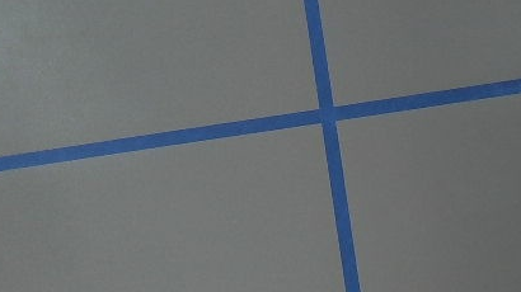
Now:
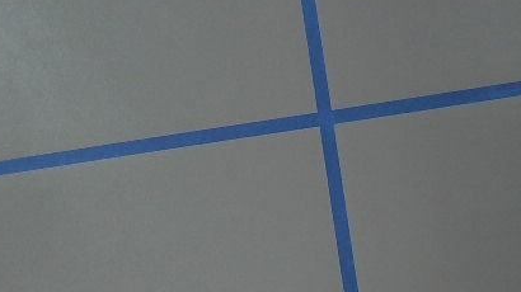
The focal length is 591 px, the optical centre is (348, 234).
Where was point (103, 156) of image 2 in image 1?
[104, 153]
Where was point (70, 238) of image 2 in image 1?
[70, 234]
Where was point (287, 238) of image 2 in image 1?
[289, 235]
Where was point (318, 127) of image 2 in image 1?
[320, 124]
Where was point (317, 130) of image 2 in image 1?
[318, 126]
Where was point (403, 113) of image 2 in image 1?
[405, 110]
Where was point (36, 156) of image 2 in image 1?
[36, 153]
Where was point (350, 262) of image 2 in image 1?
[351, 259]
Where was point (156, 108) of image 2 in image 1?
[157, 104]
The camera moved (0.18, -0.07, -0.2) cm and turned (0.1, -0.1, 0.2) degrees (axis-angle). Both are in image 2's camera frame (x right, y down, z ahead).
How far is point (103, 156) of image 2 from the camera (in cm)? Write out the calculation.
In image 1: (104, 153)
Lens distortion: small
Without the rotation = (104, 153) rotated by (-0.1, 0.1, -0.2) degrees = (105, 155)
Disparity in x = 105 - 103 = 2 px, too small to triangulate
Depth ≈ 40.8 cm
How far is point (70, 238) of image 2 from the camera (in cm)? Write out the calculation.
In image 1: (70, 234)
Lens distortion: small
Without the rotation = (70, 234) rotated by (-0.1, 0.1, -0.2) degrees = (71, 236)
Disparity in y = 236 - 238 = -2 px, too small to triangulate
Depth ≈ 40.7 cm
